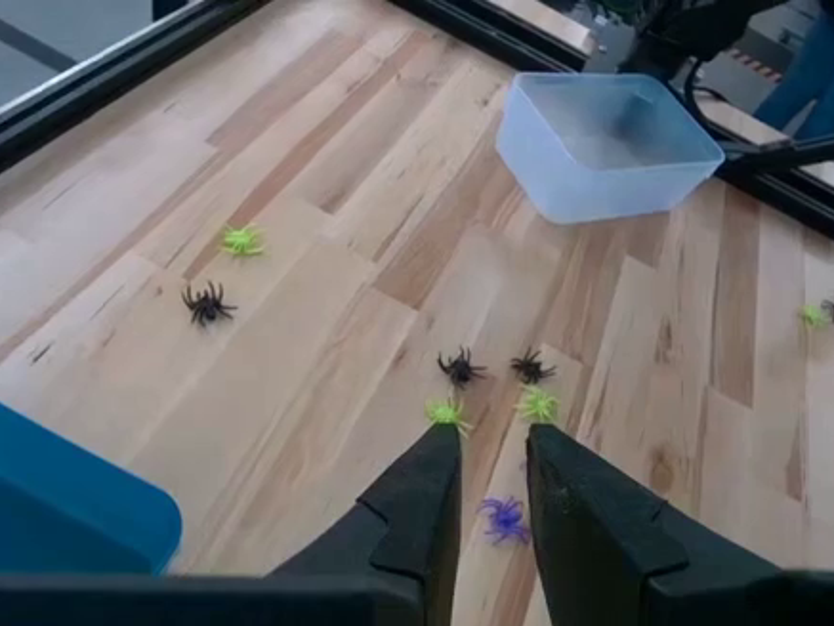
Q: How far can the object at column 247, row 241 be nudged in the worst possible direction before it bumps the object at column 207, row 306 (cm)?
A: 3.4
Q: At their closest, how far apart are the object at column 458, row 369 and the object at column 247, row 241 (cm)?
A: 14.0
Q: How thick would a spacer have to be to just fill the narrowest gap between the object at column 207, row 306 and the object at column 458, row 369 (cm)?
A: 13.4
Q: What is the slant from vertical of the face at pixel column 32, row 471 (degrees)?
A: 8
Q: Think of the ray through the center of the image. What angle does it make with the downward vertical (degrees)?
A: 41
